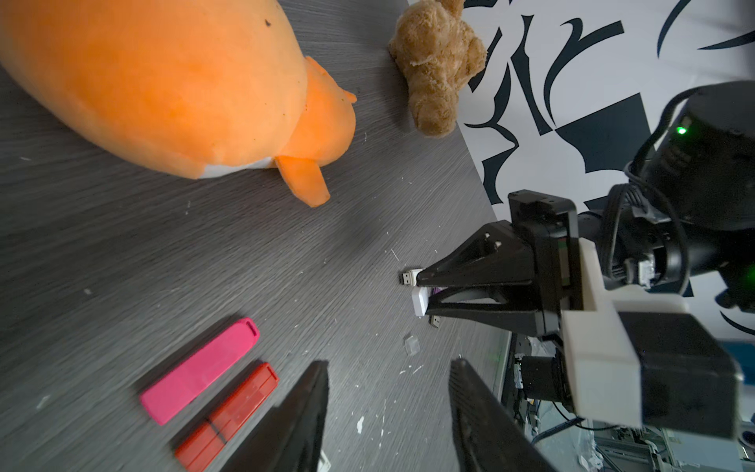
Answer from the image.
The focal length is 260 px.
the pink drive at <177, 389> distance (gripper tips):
11.7 cm
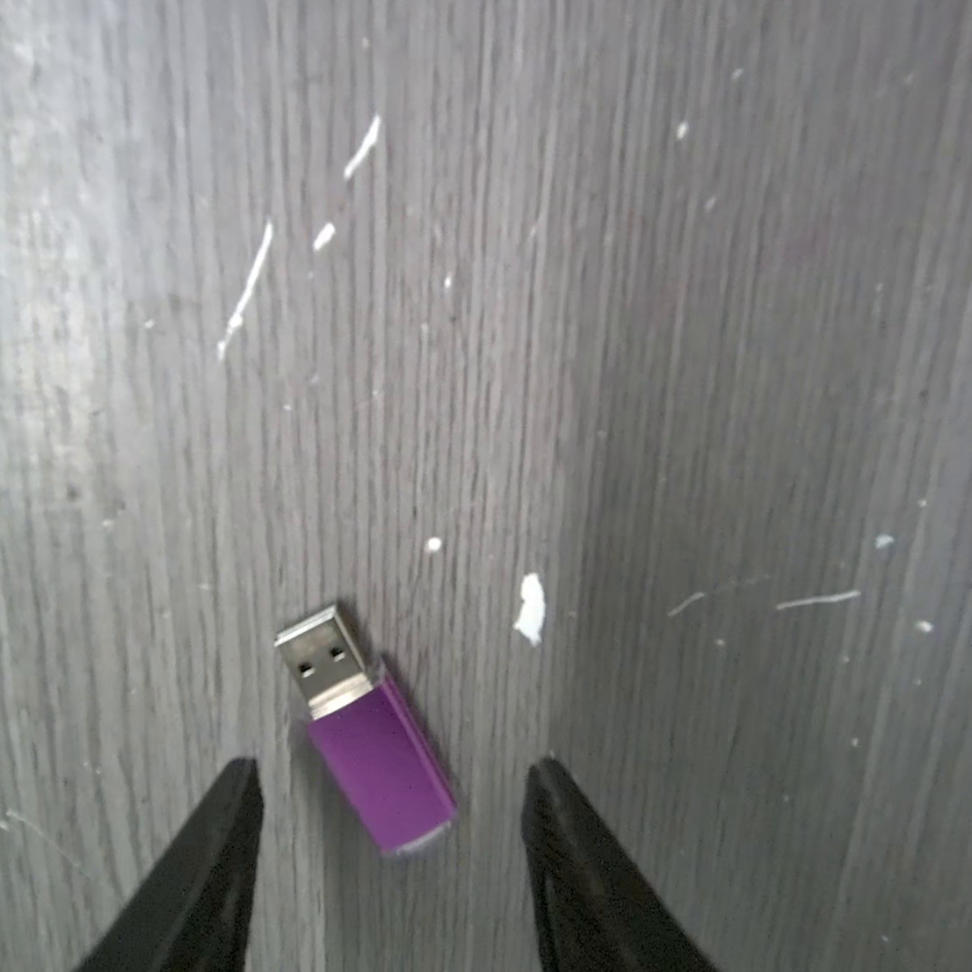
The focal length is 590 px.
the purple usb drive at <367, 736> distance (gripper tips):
1.2 cm
